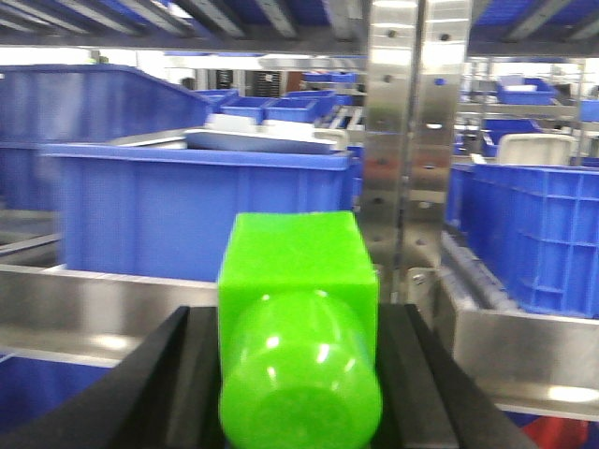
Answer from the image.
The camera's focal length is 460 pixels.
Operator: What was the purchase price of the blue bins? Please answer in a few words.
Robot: The photo cannot show that.
Operator: In this picture, how far from the camera is the steel rail at (x=94, y=310), in cm?
Robot: Maybe 54.8 cm.
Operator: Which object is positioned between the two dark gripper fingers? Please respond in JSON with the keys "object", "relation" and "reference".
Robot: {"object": "bright green object", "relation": "between", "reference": "dark gripper fingers"}
Operator: What is the distance between the camera and pixel (x=153, y=311), in cm?
Robot: Looks like 54.0 cm.
Operator: Depth of the ribbed blue bin at (x=538, y=235) from the viewer, in cm?
Robot: The camera is 51.4 cm from the ribbed blue bin at (x=538, y=235).
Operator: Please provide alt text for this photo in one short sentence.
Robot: A bright green object appears in front of metal shelving that holds blue bins.
Operator: Using depth, how far is the ribbed blue bin at (x=538, y=235) from the steel rail at (x=94, y=310), in cm?
Robot: They're about 51.3 cm apart.
